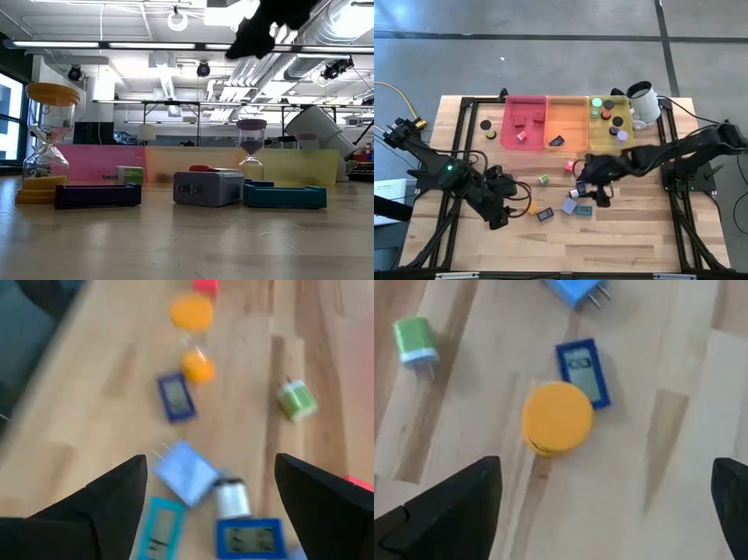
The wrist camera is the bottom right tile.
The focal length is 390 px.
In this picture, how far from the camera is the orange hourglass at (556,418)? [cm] 24.3
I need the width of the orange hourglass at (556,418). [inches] 1.7
